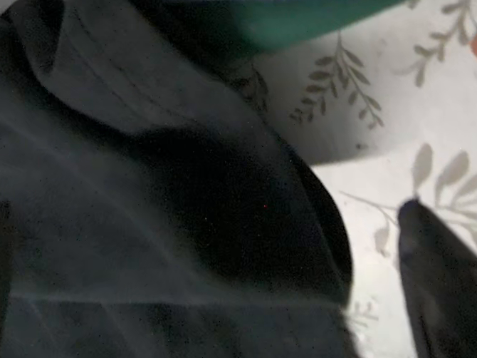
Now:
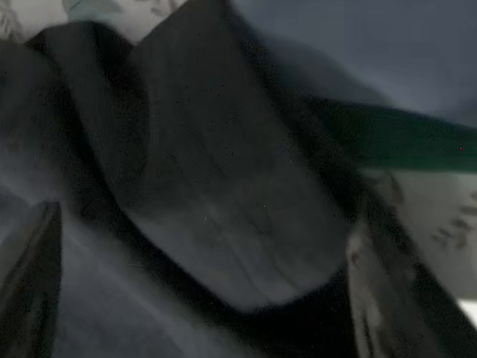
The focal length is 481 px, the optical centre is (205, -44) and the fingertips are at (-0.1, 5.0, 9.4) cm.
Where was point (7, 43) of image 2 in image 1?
out of view
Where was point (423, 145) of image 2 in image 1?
[251, 31]
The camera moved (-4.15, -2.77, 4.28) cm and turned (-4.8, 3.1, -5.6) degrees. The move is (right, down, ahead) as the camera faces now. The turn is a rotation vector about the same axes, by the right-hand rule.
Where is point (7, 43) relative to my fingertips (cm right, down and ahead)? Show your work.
In image 1: out of view, so can't triangulate
Estimated depth ≈ 16.0 cm
Right of the camera ≈ -6.6 cm
Down from the camera ≈ 2.7 cm
Offset = (right, down, depth) − fingertips = (-6.6, 2.7, 16.0) − (-0.1, 5.0, 9.4) = (-6.5, -2.3, 6.6) cm
Is that point where the fingertips would close? no
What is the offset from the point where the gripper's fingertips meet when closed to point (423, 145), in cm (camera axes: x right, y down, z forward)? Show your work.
In image 1: (251, 31)
Lens distortion: small
With the camera's turn undone = (251, 31) rotated by (4.8, -3.1, 5.6) degrees = (219, -7)
Disparity in x = 219 − 423 = -204 px
Pixels from centre = 219 − 205 = 14 px
Depth = (focal length × move right − pixels from centre × move ahead) ÷ disparity = (481 × (-4.15) − 14 × 4.28) ÷ (-204) = (-1996.15 − 59.92) ÷ (-204) = -2056.07 ÷ (-204) = 10.1 cm
Right of the camera ≈ 4.6 cm
Down from the camera ≈ 3.7 cm
Offset = (right, down, depth) − fingertips = (4.6, 3.7, 10.1) − (-0.1, 5.0, 9.4) = (4.7, -1.3, 0.7) cm
Is that point where the fingertips would close? maybe
